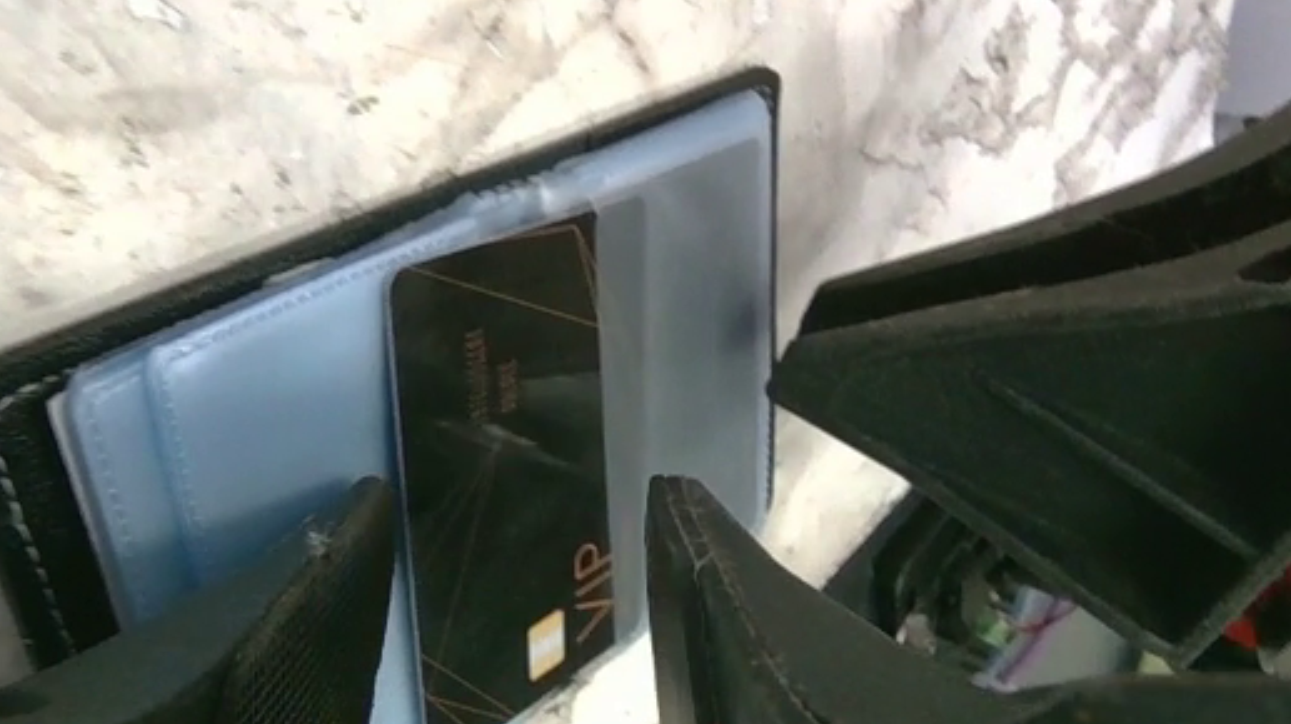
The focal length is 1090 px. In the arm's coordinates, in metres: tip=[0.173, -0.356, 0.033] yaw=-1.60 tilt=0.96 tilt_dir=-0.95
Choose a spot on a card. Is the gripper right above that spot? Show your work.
Card: at (498, 403)
Spot straight below the gripper: (447, 470)
Gap right in the image ≈ 0.010 m
Gap up in the image ≈ 0.007 m
Image right, in the arm's axes = (cos(yaw), sin(yaw)) = (cos(-1.60), sin(-1.60)) = (-0.029, -1.000)
Image up, in the arm's axes = (-sin(yaw), cos(yaw)) = (1.000, -0.029)
Move = gap right × image right + gap up × image up = 0.010 × (-0.029, -1.000) + 0.007 × (1.000, -0.029) = (0.007, -0.010) m
New position = tip + move = (0.173, -0.356) + (0.007, -0.010) = (0.180, -0.366) m
Distance to move = √(0.007² + (-0.010)²) = 0.012 m
Lined up (within 0.02 m)? 0.012 < 0.02, so yes
